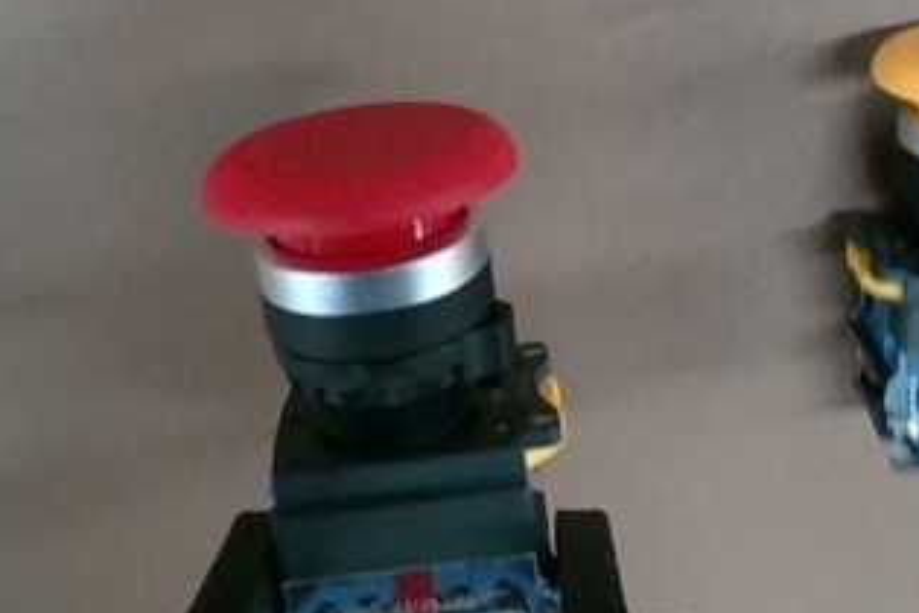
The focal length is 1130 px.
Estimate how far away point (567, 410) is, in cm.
23.2
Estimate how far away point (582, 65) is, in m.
0.21
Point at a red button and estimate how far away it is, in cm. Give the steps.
Location: (366, 188)
Opposite edges: (201, 199), (513, 173)
Apparent size = sqrt((513 - 201)^2 + (199 - 173)^2) = 313 px
Physical size: about 3.8 cm
Distance = focal length * physical size / apparent size = 1130 * 3.8 / 313 = 13.7 cm
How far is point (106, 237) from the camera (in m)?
0.22
